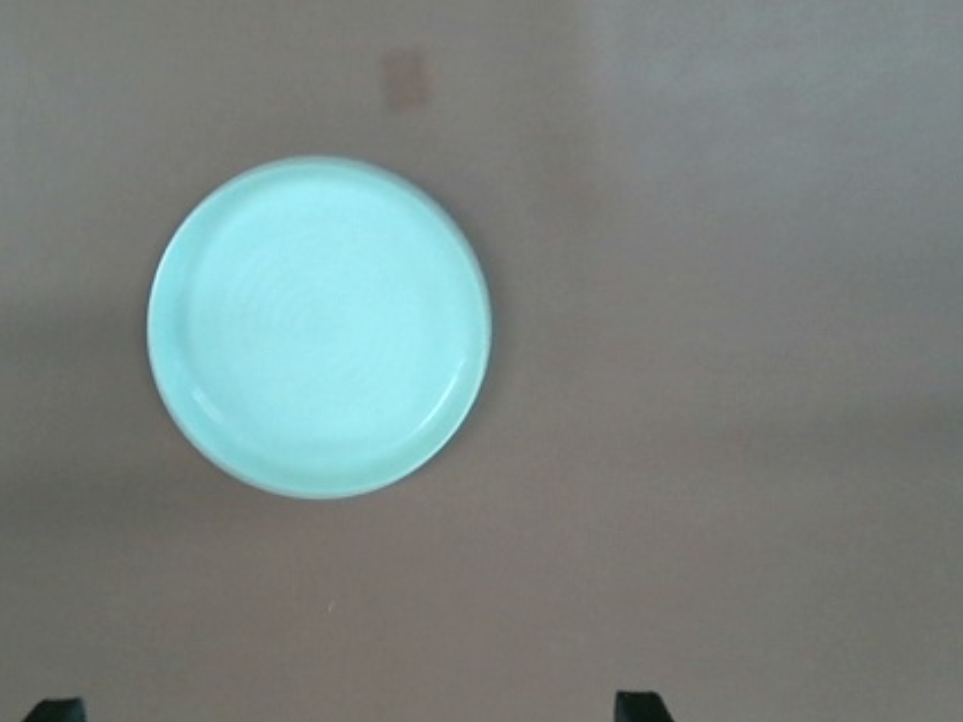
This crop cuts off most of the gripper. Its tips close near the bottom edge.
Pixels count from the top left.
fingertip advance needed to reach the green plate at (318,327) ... 341 millimetres.
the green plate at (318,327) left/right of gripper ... Left.
